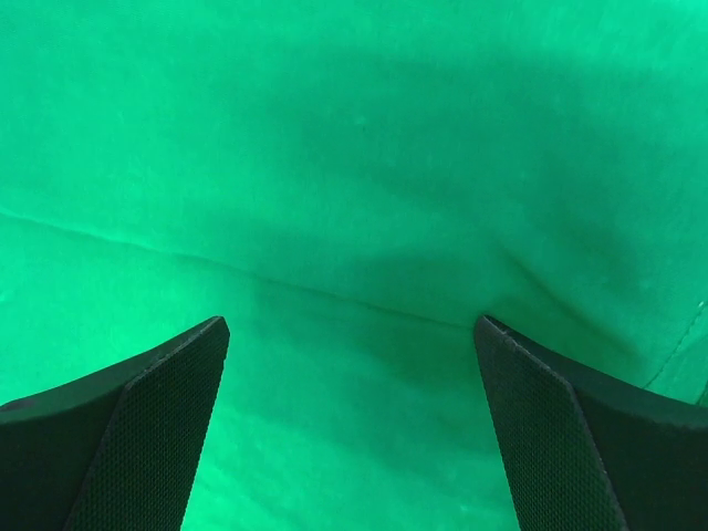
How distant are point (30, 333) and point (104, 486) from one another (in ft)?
0.591

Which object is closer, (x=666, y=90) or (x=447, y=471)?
(x=666, y=90)

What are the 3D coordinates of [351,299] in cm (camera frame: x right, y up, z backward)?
(-0.1, -1.1, -16.1)

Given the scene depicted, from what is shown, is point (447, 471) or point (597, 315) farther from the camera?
point (447, 471)

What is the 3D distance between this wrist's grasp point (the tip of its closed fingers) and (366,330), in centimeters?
1.5

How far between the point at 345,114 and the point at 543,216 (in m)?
0.070

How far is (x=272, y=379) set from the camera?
18.1 cm

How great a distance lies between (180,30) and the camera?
0.147m

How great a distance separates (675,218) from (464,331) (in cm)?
7.1

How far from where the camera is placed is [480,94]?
128 mm

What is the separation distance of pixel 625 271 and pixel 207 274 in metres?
0.148

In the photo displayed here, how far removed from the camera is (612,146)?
122mm

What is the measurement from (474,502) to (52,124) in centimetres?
22.7

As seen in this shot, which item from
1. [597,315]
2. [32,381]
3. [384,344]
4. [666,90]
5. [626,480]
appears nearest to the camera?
[626,480]

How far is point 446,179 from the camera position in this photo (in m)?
0.139

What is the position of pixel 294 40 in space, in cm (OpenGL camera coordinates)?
(-1.9, 7.3, -13.8)

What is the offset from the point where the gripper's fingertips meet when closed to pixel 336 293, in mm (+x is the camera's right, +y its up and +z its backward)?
(-5, 11, -13)

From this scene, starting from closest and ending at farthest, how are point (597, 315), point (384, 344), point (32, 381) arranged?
point (597, 315), point (384, 344), point (32, 381)

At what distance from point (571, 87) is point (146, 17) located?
14.1cm

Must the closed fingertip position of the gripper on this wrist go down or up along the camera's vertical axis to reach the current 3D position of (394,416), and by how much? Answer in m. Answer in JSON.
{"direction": "down", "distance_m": 0.038}

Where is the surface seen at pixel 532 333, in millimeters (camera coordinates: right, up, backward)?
(60, -21, -145)

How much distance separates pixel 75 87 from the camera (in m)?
0.164

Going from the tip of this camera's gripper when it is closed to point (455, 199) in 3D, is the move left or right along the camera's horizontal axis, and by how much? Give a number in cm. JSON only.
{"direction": "right", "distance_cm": 3.4}

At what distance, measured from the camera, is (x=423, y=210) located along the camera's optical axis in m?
0.144

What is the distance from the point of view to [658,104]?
0.116m

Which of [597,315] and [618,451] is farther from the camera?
[597,315]

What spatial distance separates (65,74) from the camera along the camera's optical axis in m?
0.164
